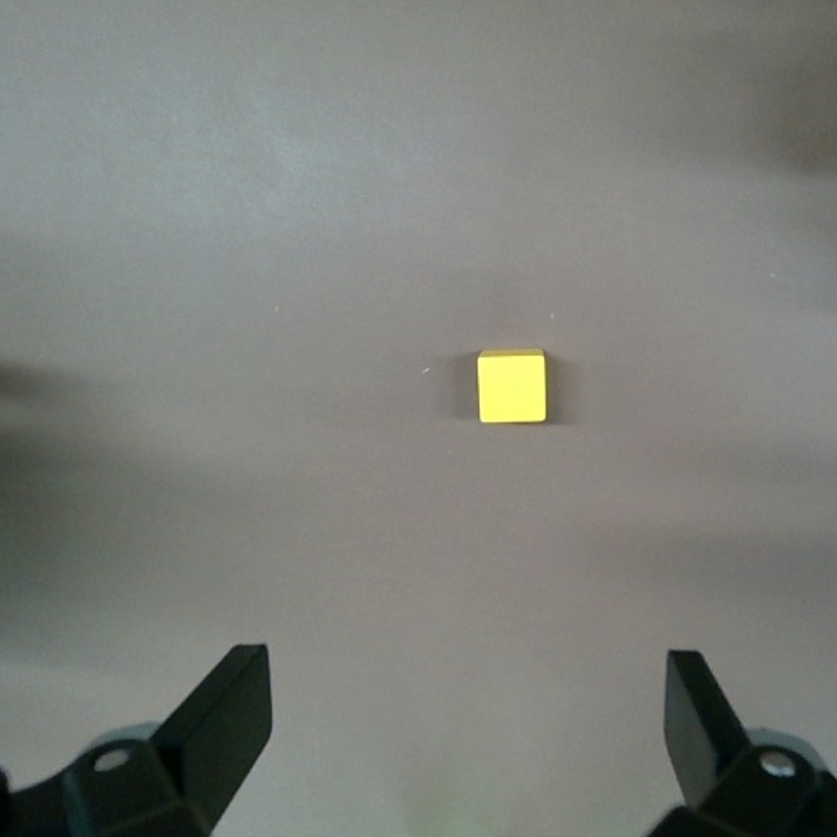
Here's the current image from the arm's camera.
How much more forward travel do the fingers need to be level with the yellow block in centimetres? Reply in plain English.
Around 34.7 centimeters forward.
How far across, left or right, is the yellow block from the jaws in centimetres? Reply in plain English.
For the yellow block: 0.9 centimeters right.
